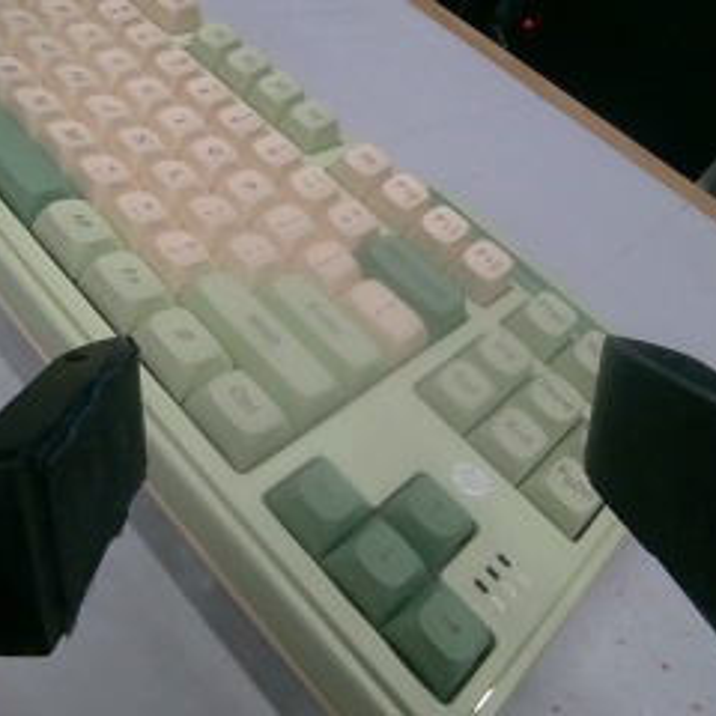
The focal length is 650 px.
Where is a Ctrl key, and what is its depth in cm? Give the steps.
Position in the image: (243, 425)
Edges: (210, 383), (270, 453)
Span in pixels = √((270 - 210)² + (453 - 383)²) = 92 px
Real span ≈ 2.2 cm
Distance from the camera = focal length · real span / span in pixels = 650 · 2.2 / 92 = 15.5 cm
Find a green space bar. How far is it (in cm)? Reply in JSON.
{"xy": [10, 162], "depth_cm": 18.5}
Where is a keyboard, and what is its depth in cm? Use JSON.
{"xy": [168, 210], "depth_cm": 19.5}
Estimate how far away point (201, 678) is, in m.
0.140
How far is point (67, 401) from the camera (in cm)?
7.7
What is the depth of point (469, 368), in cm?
18.4
